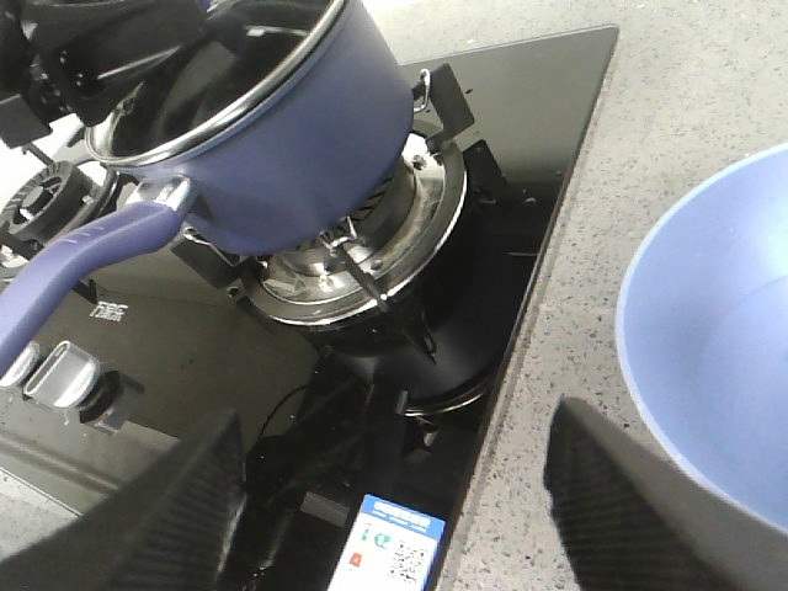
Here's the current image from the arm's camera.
Which direction, right or left, gets the long blue handle @ (140, 228) over to the light blue bowl @ (702, 323)? Format: JSON
Answer:
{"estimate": "right"}
Relative to the photo, should the long blue handle @ (140, 228) be pushed down or up so it arrives at the light blue bowl @ (702, 323)? Format: JSON
Answer:
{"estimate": "down"}
Is it true that advancing the gripper 75 mm would make its fingertips overshoot the long blue handle @ (140, 228)? Format: JSON
Answer:
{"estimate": false}
